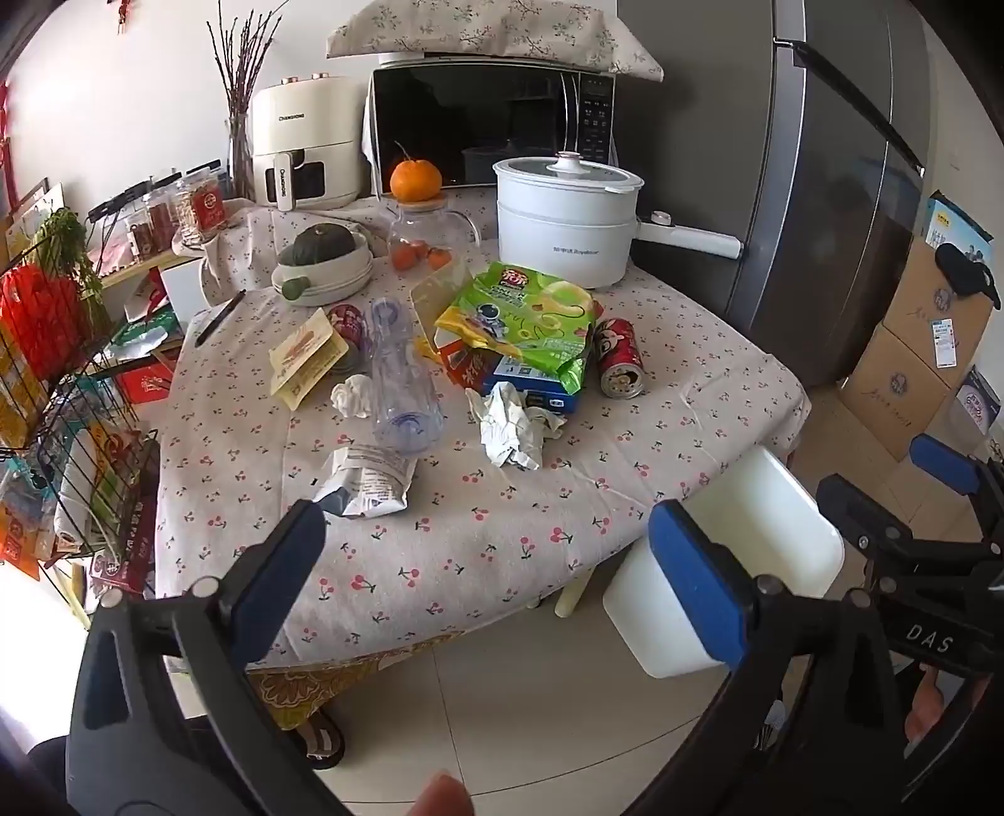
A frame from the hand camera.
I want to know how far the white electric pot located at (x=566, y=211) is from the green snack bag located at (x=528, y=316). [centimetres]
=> Somewhere around 18.9 centimetres.
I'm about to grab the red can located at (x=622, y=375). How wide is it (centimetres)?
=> Something like 4.5 centimetres.
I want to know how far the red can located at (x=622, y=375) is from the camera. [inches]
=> The camera is 15.0 inches from the red can located at (x=622, y=375).
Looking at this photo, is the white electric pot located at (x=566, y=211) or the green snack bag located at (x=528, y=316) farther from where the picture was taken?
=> The white electric pot is farther.
